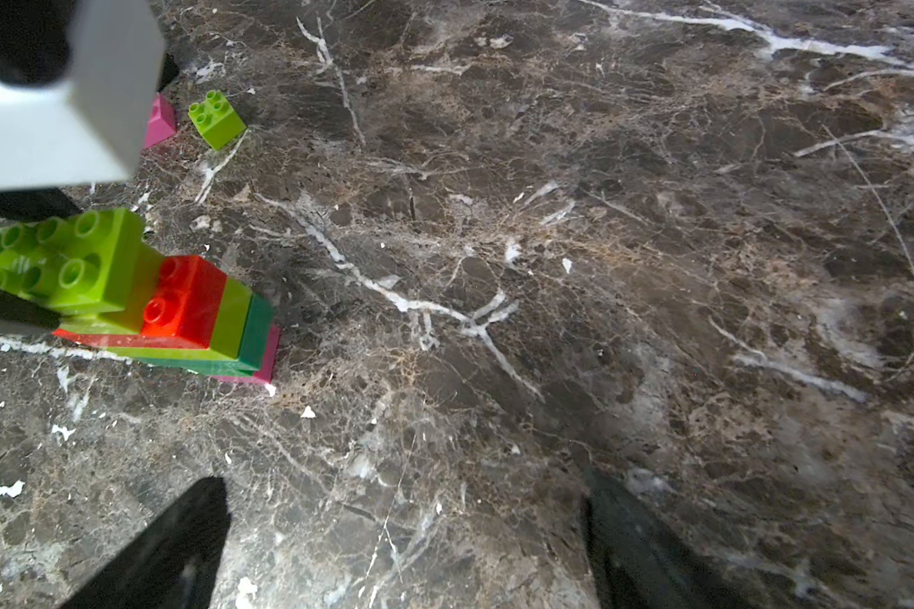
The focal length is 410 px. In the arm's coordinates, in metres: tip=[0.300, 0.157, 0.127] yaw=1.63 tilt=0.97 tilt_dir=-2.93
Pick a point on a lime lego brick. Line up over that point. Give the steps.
Lime lego brick: pixel (213, 116)
Going straight down, the gripper lands at: (457, 495)
Offset right in the picture: about -0.174 m
Offset up in the picture: about 0.243 m
Picture right, in the arm's axes = (cos(yaw), sin(yaw)) = (cos(1.63), sin(1.63)) = (-0.059, 0.998)
Picture up, in the arm's axes = (-sin(yaw), cos(yaw)) = (-0.998, -0.059)
Move = offset right * picture right + offset up * picture up = -0.174 * (-0.059, 0.998) + 0.243 * (-0.998, -0.059) = (-0.232, -0.188) m
New position = tip + move = (0.300, 0.157) + (-0.232, -0.188) = (0.068, -0.031) m
Length of the move = sqrt((-0.232)^2 + (-0.188)^2) = 0.299 m
Lined up already (within 0.02 m)? 0.299 >= 0.02, so no
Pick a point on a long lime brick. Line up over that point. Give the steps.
Long lime brick: pixel (238, 296)
Going straight down, the gripper lands at: (457, 495)
Offset right in the picture: about -0.093 m
Offset up in the picture: about 0.077 m
Picture right, in the arm's axes = (cos(yaw), sin(yaw)) = (cos(1.63), sin(1.63)) = (-0.059, 0.998)
Picture up, in the arm's axes = (-sin(yaw), cos(yaw)) = (-0.998, -0.059)
Move = offset right * picture right + offset up * picture up = -0.093 * (-0.059, 0.998) + 0.077 * (-0.998, -0.059) = (-0.071, -0.097) m
New position = tip + move = (0.300, 0.157) + (-0.071, -0.097) = (0.229, 0.060) m
Length of the move = sqrt((-0.071)^2 + (-0.097)^2) = 0.120 m
Lined up already (within 0.02 m)? 0.120 >= 0.02, so no
